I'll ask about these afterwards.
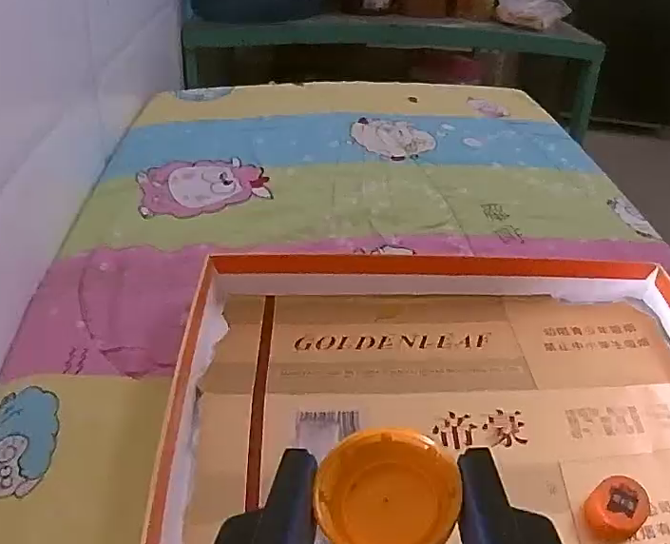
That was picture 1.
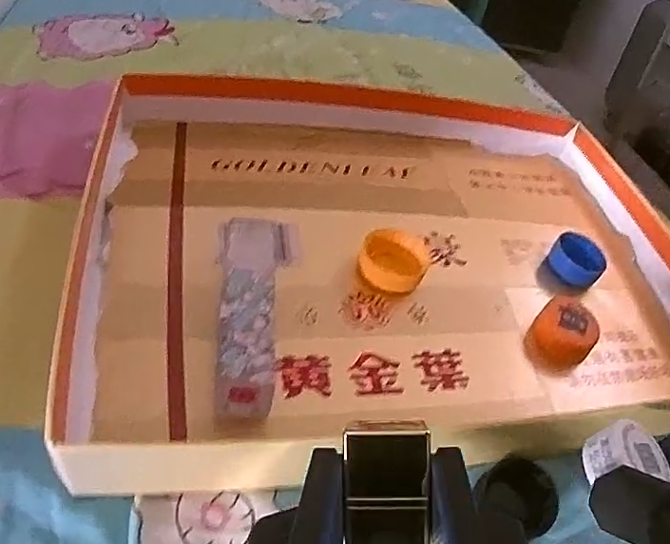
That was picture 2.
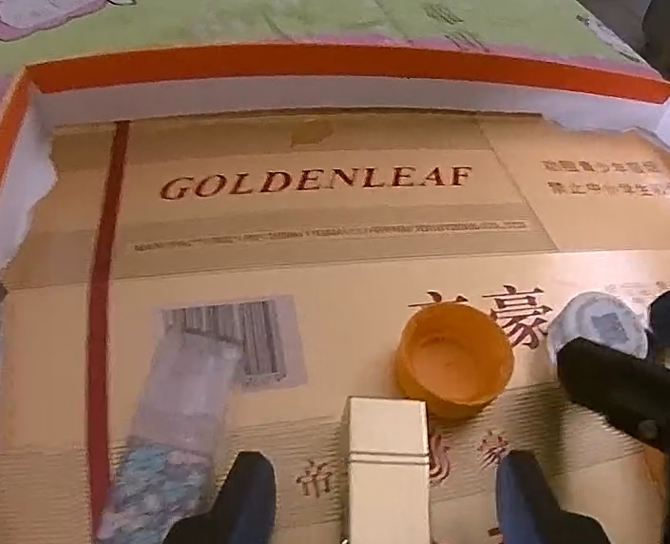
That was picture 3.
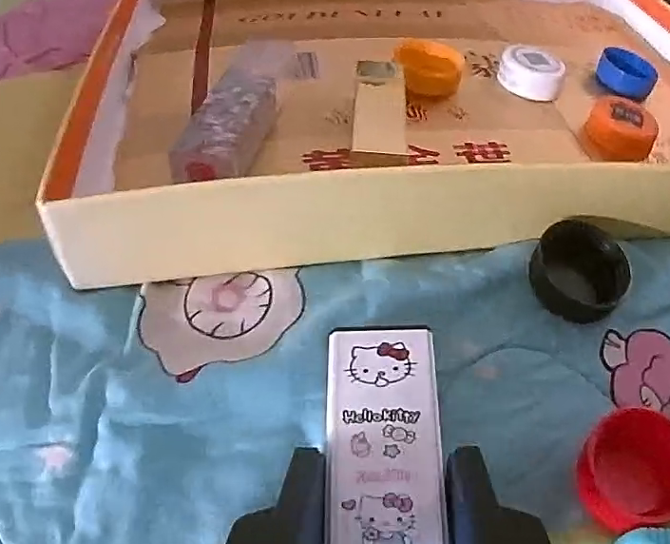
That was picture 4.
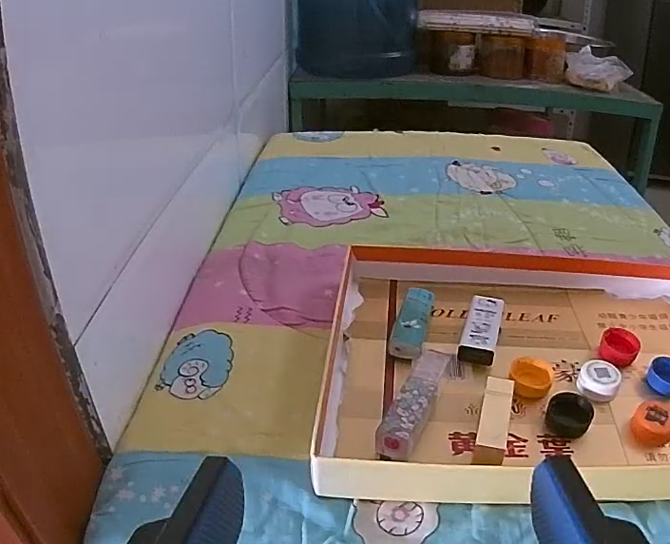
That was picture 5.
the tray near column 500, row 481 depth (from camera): 10.8 inches
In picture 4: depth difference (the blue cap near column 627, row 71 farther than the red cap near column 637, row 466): 5.2 inches
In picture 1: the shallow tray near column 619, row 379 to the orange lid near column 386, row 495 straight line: 9.7 inches
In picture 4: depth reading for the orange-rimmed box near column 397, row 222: 6.2 inches
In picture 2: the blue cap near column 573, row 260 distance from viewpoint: 11.6 inches
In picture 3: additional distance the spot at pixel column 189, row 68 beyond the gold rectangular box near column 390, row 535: 3.8 inches
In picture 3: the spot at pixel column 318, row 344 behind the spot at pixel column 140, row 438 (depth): 1.6 inches
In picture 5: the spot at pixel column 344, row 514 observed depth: 11.3 inches
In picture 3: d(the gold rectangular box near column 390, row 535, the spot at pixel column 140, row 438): 2.2 inches
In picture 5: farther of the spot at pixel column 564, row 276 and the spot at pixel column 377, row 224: the spot at pixel column 377, row 224
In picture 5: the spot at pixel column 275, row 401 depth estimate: 14.3 inches
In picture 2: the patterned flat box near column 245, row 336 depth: 7.7 inches
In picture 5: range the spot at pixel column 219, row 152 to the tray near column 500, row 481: 17.6 inches
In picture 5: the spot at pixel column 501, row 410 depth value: 12.7 inches
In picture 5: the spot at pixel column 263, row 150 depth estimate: 31.5 inches
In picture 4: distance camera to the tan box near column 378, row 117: 7.3 inches
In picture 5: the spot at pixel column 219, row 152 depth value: 23.5 inches
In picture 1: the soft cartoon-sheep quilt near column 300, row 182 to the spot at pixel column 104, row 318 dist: 8.4 inches
